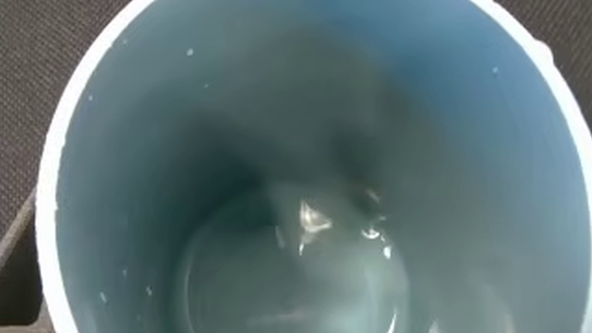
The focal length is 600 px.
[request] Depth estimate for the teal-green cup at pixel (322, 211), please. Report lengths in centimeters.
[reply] Depth: 14.3 cm.
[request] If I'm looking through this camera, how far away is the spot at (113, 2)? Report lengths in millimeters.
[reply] About 191 mm from the camera.
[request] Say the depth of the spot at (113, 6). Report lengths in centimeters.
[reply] It's about 19.1 cm away.
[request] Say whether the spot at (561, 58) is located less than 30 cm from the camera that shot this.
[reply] Yes
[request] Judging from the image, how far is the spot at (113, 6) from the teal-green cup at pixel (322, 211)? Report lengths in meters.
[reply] About 0.103 m, straight-line.
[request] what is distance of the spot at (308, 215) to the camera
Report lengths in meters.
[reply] Depth: 0.144 m.
